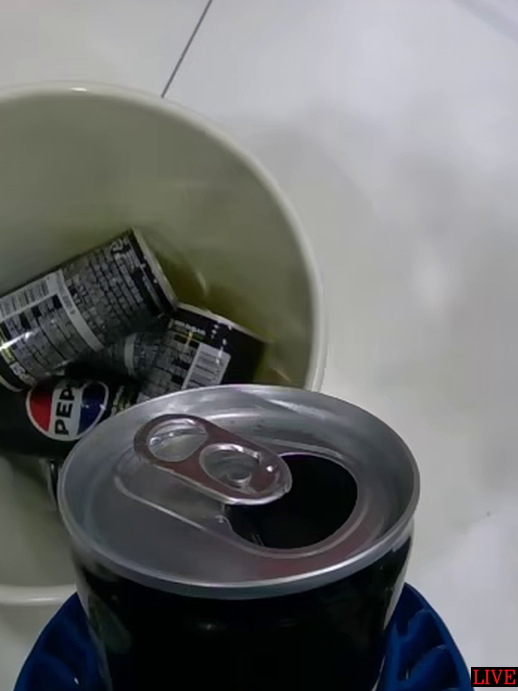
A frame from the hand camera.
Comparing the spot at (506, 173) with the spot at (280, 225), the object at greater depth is the spot at (506, 173).
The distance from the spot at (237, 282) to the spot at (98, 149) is 92 millimetres.
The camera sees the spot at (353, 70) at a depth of 542 millimetres.
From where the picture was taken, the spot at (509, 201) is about 511 millimetres away.
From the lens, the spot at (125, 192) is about 307 millimetres away.
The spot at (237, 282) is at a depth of 310 millimetres.
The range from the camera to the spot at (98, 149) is 283 millimetres.
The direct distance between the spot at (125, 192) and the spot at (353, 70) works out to 325 millimetres.
